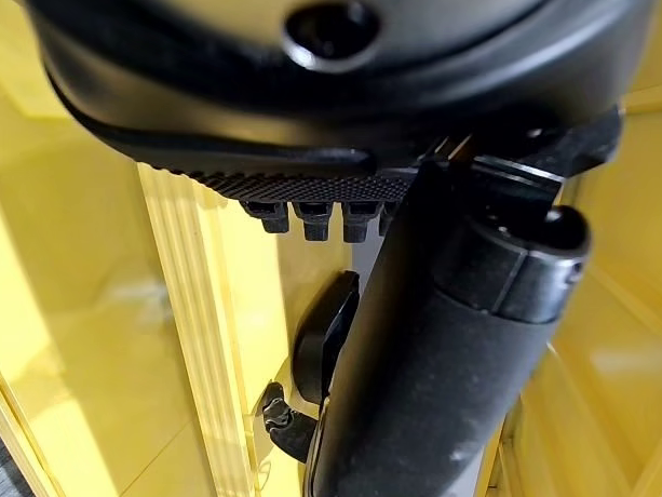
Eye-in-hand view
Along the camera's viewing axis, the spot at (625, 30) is 0.04 metres out.
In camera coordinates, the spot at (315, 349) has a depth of 0.38 metres.
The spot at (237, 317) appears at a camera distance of 0.27 metres.
